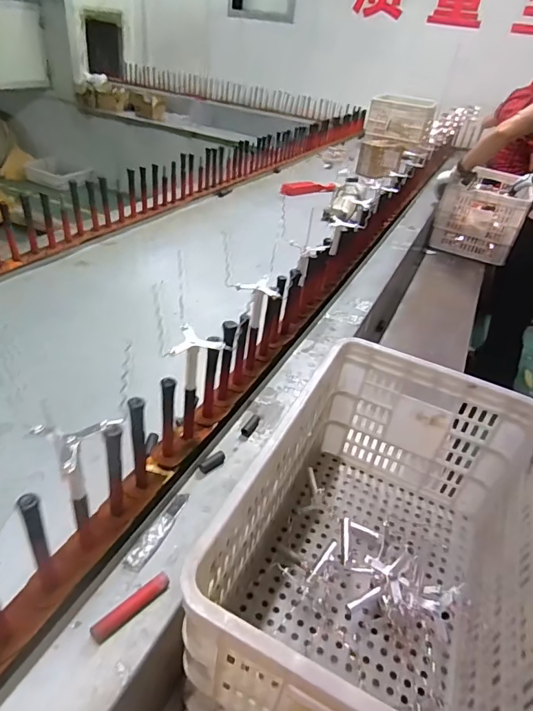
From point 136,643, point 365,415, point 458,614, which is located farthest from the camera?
point 365,415

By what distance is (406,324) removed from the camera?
1.569m

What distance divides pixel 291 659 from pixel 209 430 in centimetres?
37.9

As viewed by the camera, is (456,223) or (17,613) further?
(456,223)

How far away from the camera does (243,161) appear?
2.035 m

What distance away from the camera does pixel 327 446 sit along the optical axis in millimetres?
974

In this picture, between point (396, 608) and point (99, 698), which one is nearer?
point (99, 698)

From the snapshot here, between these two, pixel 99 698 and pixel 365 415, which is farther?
pixel 365 415

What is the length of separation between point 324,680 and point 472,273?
2038mm

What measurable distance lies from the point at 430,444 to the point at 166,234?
3.350ft

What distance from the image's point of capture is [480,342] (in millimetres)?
2701

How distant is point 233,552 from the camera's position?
0.561m

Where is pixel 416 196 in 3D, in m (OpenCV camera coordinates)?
(0.780, -0.831, 2.362)

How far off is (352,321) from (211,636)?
2.695 feet

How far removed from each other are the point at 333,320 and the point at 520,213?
1.523m

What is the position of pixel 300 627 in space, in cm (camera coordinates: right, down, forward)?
(5.1, 40.4, 67.3)

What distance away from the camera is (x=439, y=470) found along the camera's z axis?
0.882 meters

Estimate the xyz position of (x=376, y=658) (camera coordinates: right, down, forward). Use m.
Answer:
(0.158, 0.437, 0.652)

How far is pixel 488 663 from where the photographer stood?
551 mm

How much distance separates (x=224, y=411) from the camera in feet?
2.521

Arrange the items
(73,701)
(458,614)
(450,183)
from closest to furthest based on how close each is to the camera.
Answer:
(73,701) → (458,614) → (450,183)

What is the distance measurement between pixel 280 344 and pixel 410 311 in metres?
0.865

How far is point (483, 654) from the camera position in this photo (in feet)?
1.882
